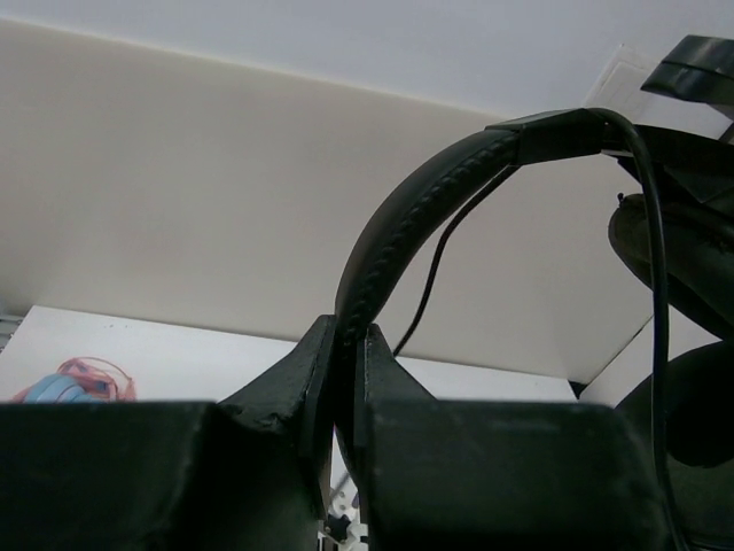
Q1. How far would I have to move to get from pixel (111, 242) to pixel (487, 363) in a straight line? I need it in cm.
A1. 75.7 cm

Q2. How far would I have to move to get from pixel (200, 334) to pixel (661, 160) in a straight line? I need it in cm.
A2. 81.8 cm

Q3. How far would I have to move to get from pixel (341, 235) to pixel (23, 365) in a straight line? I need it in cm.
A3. 53.4 cm

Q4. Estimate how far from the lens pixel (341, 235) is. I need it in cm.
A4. 71.7 cm

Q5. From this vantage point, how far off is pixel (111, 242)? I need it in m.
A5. 0.700 m

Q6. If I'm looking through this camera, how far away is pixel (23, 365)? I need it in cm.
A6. 69.3 cm

